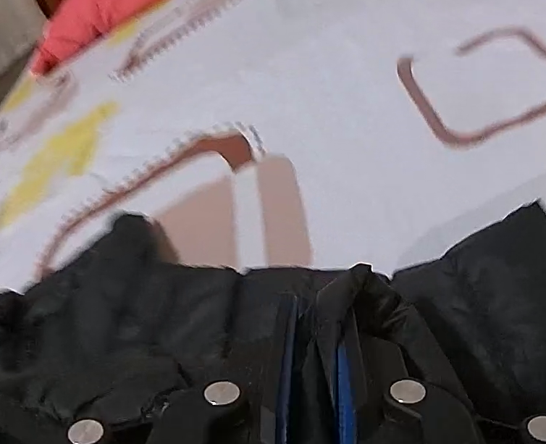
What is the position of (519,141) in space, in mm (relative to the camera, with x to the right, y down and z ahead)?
(138, -44, 220)

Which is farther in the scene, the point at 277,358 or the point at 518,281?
the point at 518,281

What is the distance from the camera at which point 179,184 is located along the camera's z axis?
14.10 inches

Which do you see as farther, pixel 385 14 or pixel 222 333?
pixel 385 14

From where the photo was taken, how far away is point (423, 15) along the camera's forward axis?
354 millimetres

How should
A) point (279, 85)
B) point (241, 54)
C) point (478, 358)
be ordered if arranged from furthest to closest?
point (241, 54) → point (279, 85) → point (478, 358)

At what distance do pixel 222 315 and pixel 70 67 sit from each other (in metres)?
1.001

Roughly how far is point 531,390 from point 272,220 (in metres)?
0.188

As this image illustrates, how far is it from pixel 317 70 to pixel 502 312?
0.937 ft

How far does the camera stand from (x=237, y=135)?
0.363 m

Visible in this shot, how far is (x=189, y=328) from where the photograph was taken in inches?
8.24

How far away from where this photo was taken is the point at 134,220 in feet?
0.929

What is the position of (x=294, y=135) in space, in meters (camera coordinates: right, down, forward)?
(0.015, -0.064, 0.325)

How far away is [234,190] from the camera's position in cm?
31.7

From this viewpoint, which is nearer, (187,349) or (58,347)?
(187,349)

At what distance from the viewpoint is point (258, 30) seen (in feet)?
1.656

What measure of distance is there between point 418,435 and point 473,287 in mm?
103

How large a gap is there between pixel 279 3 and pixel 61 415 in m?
0.533

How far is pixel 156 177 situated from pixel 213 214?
10.2cm

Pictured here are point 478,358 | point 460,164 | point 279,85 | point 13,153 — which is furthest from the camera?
point 13,153

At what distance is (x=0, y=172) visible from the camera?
2.327ft

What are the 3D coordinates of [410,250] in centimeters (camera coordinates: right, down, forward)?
(6.8, 1.5, 21.6)

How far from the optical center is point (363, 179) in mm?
264
